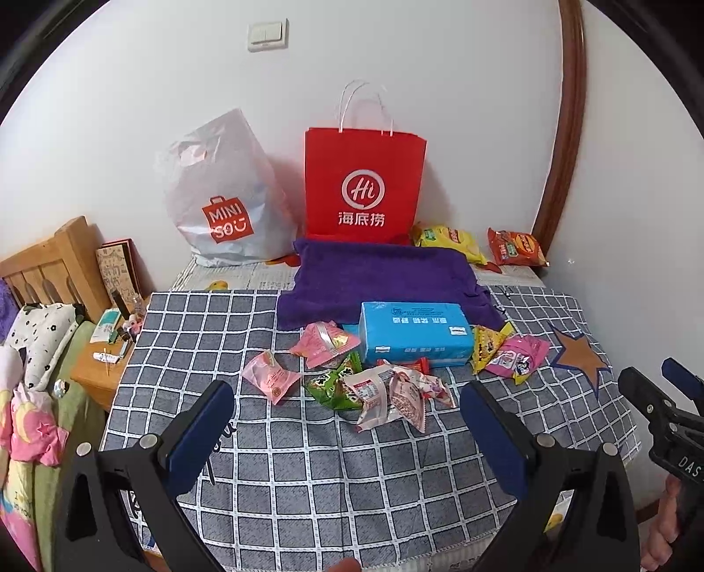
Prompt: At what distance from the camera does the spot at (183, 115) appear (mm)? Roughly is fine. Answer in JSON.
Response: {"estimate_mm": 431}

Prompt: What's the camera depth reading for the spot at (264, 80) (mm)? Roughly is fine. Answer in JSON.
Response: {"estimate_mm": 413}

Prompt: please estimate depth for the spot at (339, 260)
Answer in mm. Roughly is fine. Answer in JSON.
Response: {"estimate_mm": 564}

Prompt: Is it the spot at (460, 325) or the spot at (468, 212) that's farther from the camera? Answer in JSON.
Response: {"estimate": "spot at (468, 212)"}

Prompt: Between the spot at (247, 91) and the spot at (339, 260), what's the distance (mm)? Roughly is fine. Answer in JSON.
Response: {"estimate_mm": 448}

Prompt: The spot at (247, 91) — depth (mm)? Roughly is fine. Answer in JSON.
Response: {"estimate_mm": 423}

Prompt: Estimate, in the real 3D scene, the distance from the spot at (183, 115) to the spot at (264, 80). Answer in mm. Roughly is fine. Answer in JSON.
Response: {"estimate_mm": 211}

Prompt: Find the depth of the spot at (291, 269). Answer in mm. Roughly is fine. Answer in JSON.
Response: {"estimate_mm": 550}

